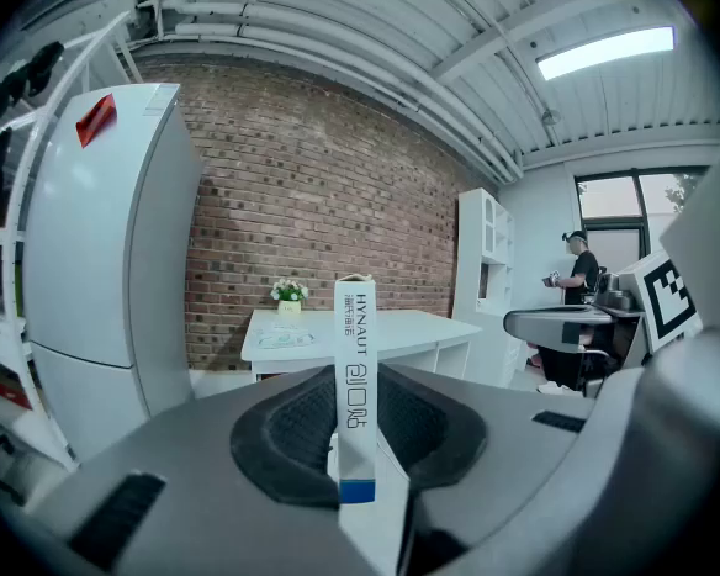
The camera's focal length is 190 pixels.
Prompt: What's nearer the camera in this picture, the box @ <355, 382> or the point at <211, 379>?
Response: box @ <355, 382>

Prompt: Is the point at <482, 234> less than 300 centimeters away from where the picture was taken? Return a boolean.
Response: true

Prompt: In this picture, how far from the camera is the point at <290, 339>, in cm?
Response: 53

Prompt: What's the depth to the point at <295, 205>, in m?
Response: 0.97

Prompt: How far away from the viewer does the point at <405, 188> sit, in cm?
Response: 135

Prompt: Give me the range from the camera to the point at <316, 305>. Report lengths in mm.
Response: 1115

